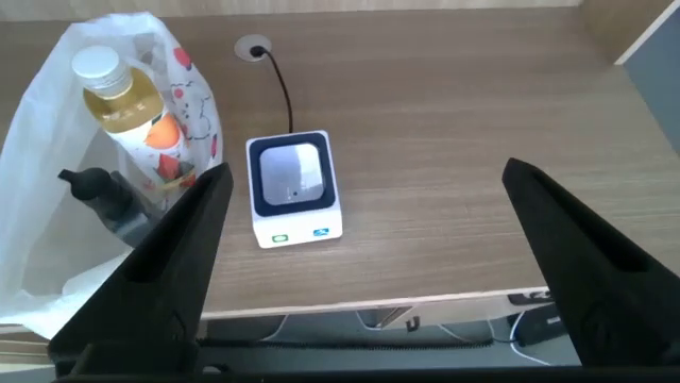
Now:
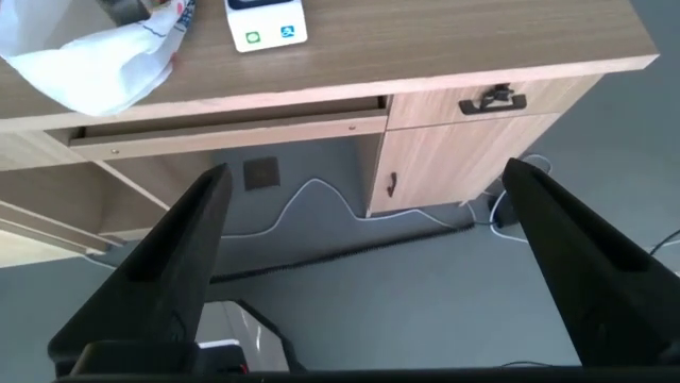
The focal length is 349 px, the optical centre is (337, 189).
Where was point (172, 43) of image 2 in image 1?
hidden
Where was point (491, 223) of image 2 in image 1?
[511, 341]
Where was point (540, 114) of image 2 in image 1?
hidden
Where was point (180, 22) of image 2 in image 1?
hidden
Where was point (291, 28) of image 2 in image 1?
[326, 229]
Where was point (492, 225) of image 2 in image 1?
[513, 343]
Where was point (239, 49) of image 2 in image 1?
[262, 246]
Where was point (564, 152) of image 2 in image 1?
hidden
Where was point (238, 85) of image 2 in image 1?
[259, 293]
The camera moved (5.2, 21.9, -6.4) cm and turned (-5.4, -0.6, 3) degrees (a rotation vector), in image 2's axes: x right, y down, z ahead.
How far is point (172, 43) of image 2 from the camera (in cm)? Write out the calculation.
Same point in image 1: hidden, so can't triangulate
Estimated depth ≈ 45.1 cm
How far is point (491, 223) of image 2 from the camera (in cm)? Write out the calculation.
Same point in image 1: (511, 341)
Lens distortion: small
Corrected for the turn = (511, 341) rotated by (5.4, 0.6, -3) degrees = (516, 295)
Parallax in y = 295 − 223 = 72 px
Pixels from centre = 295 − 189 = 106 px
Depth = (focal length × move down − pixels from centre × move ahead) / parallax = (349 × 21.9 − 106 × (-6.4)) / 72 = (7643.1 − (-678.4)) / 72 = 8321.5 / 72 = 115.6 cm
